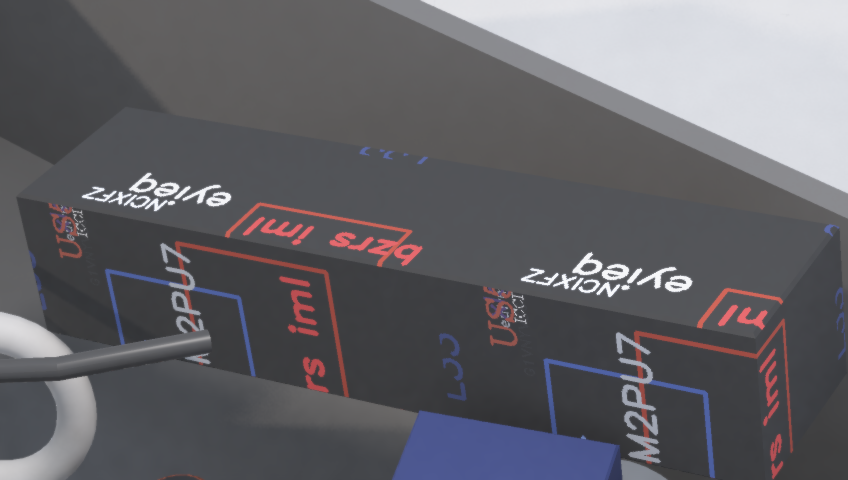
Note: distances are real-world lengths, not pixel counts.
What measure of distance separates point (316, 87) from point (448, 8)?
175 millimetres

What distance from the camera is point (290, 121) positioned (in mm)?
728

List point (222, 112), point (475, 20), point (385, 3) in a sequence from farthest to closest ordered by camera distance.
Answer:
point (475, 20), point (222, 112), point (385, 3)

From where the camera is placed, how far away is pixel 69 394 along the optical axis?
0.653 meters

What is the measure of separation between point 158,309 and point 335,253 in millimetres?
59

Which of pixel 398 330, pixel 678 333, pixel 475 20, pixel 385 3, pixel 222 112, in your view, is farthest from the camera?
pixel 475 20

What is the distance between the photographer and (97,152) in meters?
0.643

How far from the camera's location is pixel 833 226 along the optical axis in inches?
22.49

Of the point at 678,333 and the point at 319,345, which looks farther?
the point at 319,345

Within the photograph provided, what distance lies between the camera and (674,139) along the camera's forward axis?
641 millimetres

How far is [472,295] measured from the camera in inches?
22.54

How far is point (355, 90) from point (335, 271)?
124 millimetres

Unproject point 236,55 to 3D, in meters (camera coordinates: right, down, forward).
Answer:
(-0.052, -0.051, 0.727)

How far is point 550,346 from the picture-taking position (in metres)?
0.569

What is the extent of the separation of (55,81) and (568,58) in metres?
0.174

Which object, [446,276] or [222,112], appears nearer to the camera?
[446,276]

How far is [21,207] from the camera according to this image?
631 mm

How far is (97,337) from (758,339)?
0.587ft

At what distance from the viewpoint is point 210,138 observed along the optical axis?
2.105 feet

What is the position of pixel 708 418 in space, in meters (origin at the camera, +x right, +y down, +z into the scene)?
(0.060, 0.038, 0.557)

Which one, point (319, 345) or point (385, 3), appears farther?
point (385, 3)

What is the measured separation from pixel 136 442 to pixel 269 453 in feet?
0.121

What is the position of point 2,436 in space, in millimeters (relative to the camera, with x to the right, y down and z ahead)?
(-116, 54, 724)
